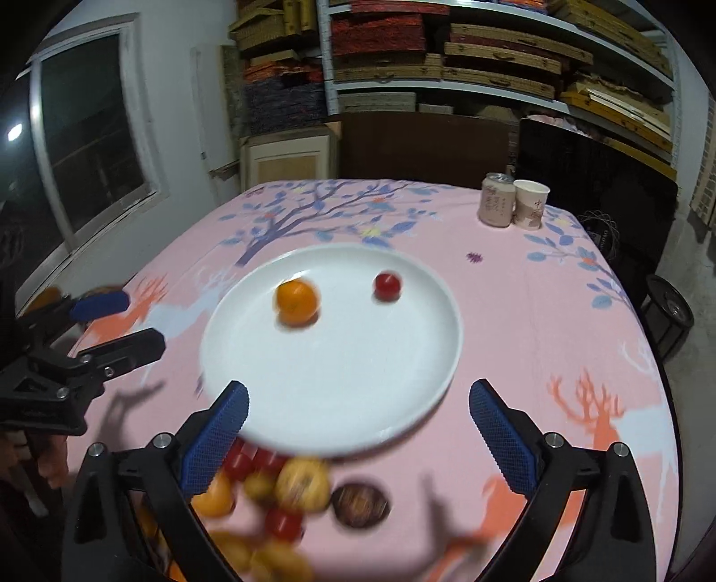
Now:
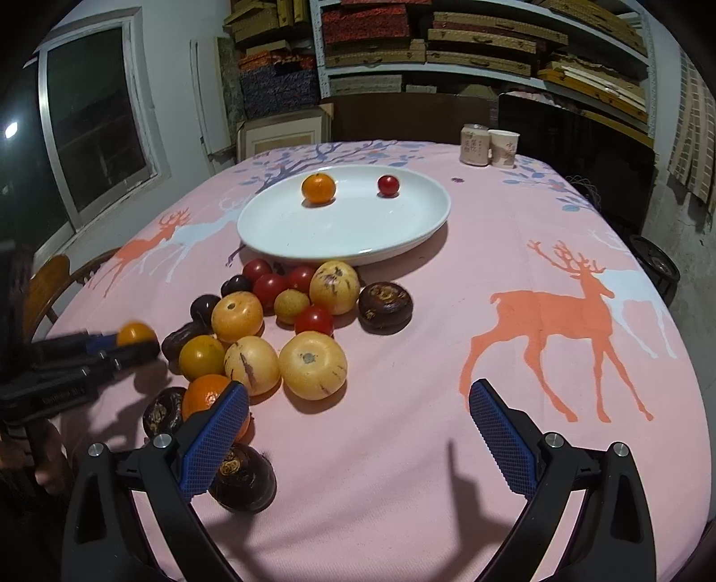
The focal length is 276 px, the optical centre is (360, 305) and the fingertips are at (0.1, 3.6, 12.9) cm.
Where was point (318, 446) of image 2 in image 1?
out of view
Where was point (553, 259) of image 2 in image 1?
[572, 408]
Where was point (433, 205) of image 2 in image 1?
[442, 328]
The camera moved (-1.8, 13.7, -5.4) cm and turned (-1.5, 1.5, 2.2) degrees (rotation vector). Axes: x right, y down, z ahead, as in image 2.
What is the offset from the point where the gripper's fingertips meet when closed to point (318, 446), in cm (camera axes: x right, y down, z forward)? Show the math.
Match in image 1: out of view, so can't triangulate
Depth ≈ 14.5 cm
Right of the camera ≈ -2.4 cm
Down from the camera ≈ 8.2 cm
Offset = (right, down, depth) - fingertips = (-2.4, 8.2, 14.5) - (0.1, 3.6, 12.9) = (-2.5, 4.6, 1.6) cm
Between the fingers? no
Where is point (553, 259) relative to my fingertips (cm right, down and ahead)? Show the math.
Match in image 1: (572, 408)
Lens distortion: too large to triangulate
Depth ≈ 25.3 cm
Right of the camera ≈ 21.9 cm
Down from the camera ≈ -5.1 cm
Offset = (right, down, depth) - fingertips = (21.9, -5.1, 25.3) - (0.1, 3.6, 12.9) = (21.8, -8.7, 12.4) cm
Between the fingers? no
